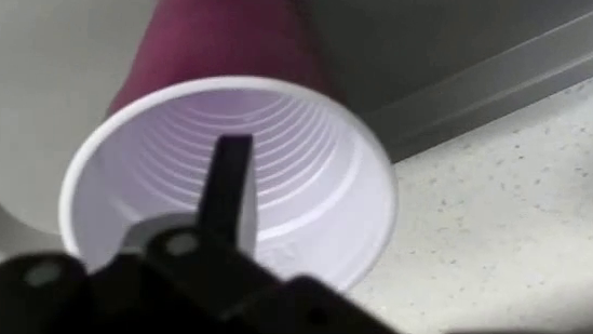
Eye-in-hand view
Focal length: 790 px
From the viewpoint of this photo, point x=119, y=103 is 0.214 m away.
The estimated distance from point x=71, y=2 to point x=536, y=297 is 0.293 m.
Going straight from point x=71, y=51 to point x=224, y=197 covers 0.210 m.
